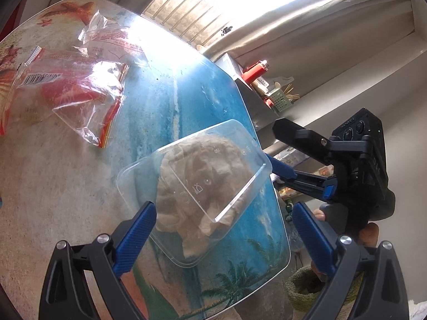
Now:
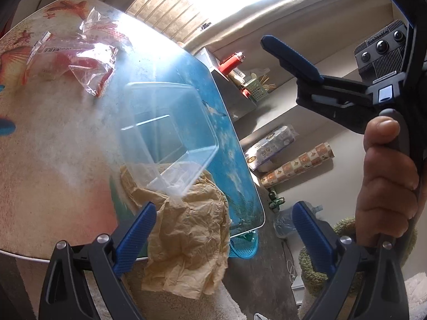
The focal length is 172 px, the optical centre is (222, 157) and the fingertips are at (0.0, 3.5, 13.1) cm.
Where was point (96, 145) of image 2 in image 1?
[108, 218]
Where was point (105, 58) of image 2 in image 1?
[109, 84]
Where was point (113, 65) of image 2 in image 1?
[120, 93]
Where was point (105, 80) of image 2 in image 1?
[109, 118]
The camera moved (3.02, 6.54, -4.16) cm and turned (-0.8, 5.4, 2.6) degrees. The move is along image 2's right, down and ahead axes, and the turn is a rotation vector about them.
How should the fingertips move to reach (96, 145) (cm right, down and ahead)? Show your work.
Same point in image 1: (108, 218)
Lens distortion: too large to triangulate
Depth by eye ≈ 14.3 cm
Right of the camera ≈ -13.1 cm
Down from the camera ≈ -1.3 cm
Offset = (right, down, depth) - fingertips = (-13.1, -1.3, 14.3) - (0.0, 3.5, 13.1) = (-13.1, -4.8, 1.2) cm
Between the fingers? no
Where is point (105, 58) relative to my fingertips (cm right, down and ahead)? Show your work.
Same point in image 1: (109, 84)
Lens distortion: too large to triangulate
Depth by eye ≈ 16.2 cm
Right of the camera ≈ -15.8 cm
Down from the camera ≈ -13.3 cm
Offset = (right, down, depth) - fingertips = (-15.8, -13.3, 16.2) - (0.0, 3.5, 13.1) = (-15.8, -16.8, 3.1) cm
Between the fingers? no
